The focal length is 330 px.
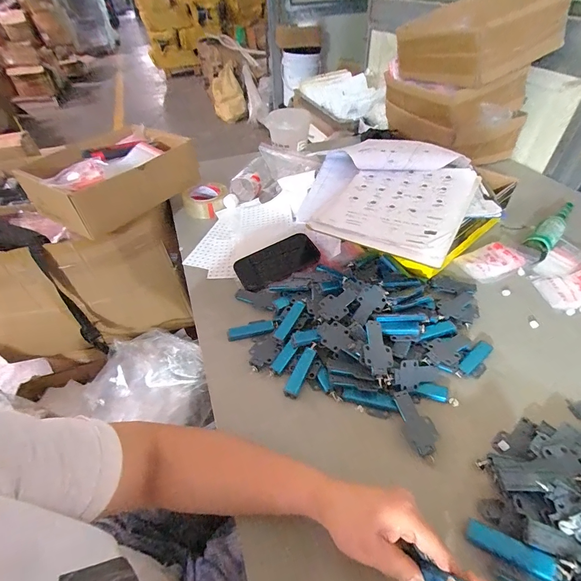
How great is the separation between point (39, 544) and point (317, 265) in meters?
0.536

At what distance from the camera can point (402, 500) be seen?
11.84 inches

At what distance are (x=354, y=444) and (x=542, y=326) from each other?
380 mm

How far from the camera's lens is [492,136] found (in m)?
0.901

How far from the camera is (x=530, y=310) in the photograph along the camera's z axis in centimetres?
57.6

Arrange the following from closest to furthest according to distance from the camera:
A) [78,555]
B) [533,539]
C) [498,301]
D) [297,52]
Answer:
1. [78,555]
2. [533,539]
3. [498,301]
4. [297,52]

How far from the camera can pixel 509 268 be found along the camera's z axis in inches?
24.90

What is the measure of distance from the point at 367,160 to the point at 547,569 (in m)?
0.672

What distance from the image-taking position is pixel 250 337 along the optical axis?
0.547 m

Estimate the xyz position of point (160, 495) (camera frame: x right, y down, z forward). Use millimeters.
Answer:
(-135, 213, 343)

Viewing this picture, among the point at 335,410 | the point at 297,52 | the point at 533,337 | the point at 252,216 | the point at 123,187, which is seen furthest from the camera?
the point at 297,52

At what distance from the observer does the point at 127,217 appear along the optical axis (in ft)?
2.413

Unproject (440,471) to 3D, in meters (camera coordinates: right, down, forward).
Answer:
(0.181, 0.218, 0.398)

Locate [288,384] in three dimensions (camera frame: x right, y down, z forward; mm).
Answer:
(-3, 135, 477)

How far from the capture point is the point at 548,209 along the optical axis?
2.634 ft

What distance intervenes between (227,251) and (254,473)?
0.470 metres

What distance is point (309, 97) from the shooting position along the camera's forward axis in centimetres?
148.6

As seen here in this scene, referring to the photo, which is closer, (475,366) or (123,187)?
(475,366)

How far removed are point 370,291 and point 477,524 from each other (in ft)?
1.057

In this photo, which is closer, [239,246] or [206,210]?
[239,246]

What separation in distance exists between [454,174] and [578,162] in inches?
17.05

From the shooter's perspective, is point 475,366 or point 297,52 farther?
point 297,52

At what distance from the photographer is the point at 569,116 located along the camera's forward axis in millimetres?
848
